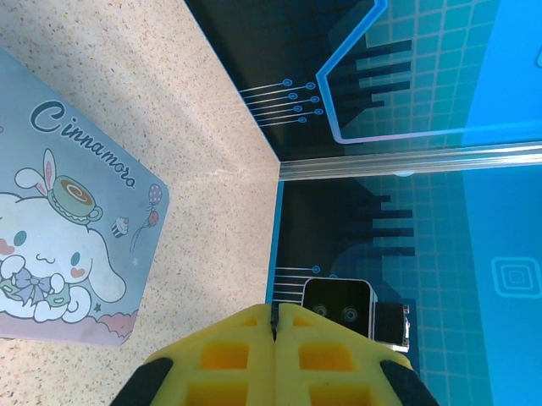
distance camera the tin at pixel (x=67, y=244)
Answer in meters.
0.191

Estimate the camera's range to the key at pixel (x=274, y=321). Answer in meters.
0.078

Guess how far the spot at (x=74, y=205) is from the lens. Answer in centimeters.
19.7

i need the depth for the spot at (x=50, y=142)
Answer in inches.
7.2

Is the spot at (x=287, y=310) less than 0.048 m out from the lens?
nope

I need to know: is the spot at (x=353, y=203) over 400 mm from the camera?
yep

